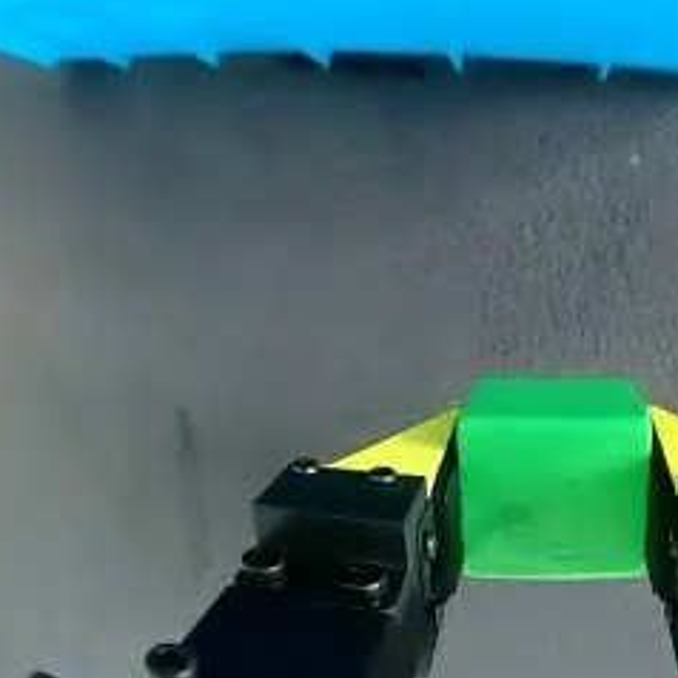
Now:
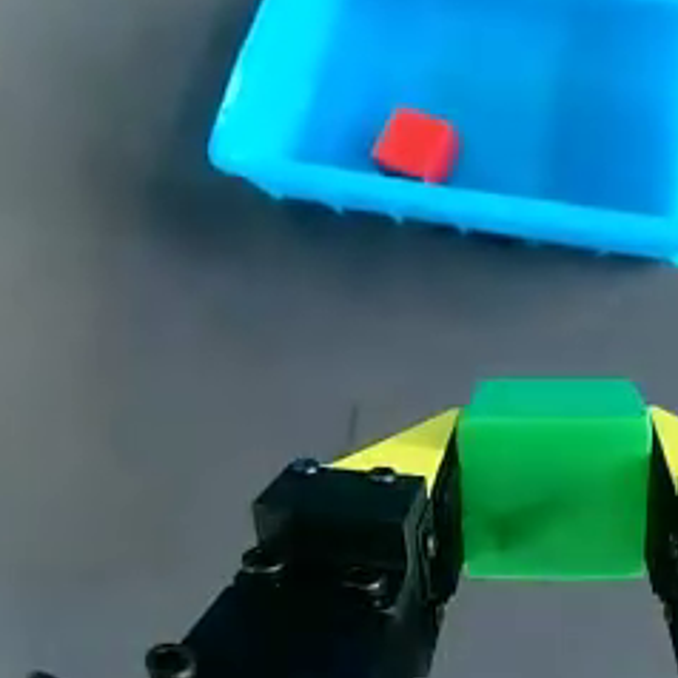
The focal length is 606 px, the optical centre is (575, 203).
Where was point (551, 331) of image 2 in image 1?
[510, 240]
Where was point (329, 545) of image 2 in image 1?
on the gripper
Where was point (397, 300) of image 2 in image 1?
[222, 208]
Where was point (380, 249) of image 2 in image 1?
[191, 117]
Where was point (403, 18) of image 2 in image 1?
out of view
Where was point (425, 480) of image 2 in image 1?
on the gripper
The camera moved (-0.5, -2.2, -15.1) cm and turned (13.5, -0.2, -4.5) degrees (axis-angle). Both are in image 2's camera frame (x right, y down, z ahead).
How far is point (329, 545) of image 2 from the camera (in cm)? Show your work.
Match in image 1: it moves with the camera, so can't triangulate
Depth by eye: about 6.5 cm
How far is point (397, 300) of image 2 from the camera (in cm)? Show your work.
Match in image 1: (222, 208)
Lens distortion: too large to triangulate
Depth by eye: about 28.8 cm
